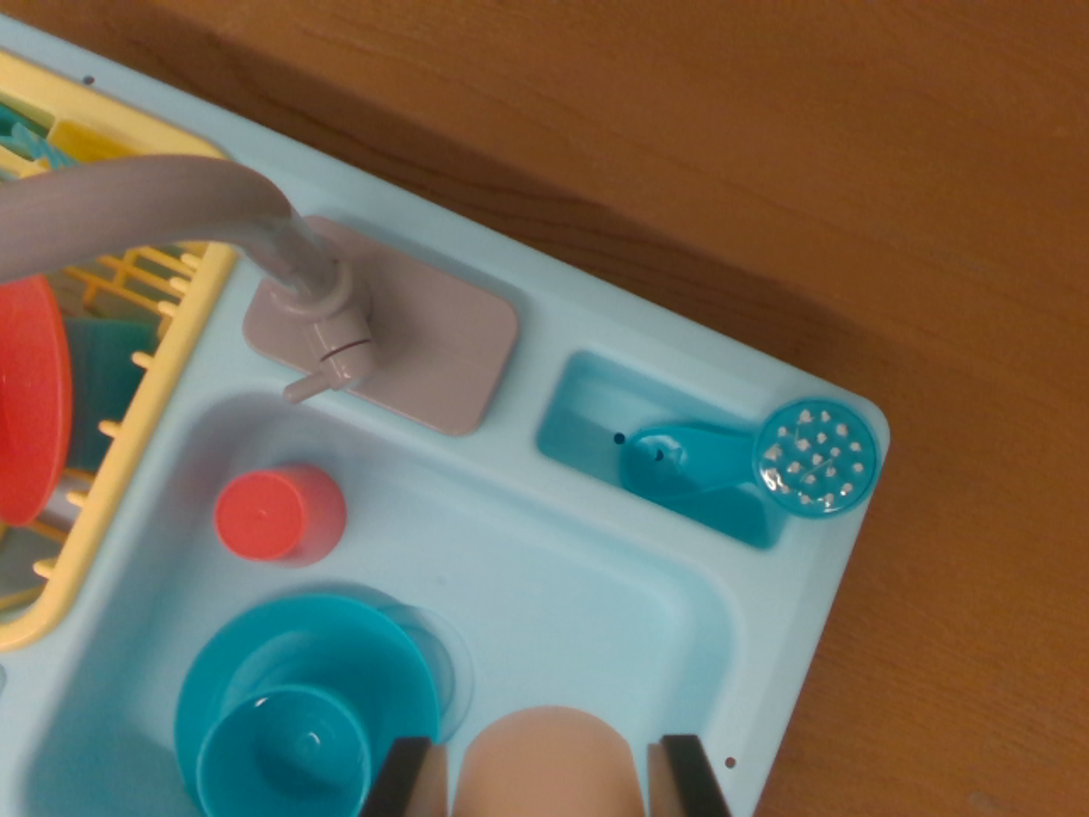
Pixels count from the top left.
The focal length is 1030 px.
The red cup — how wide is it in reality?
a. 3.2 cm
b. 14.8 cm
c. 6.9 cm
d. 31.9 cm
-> a. 3.2 cm
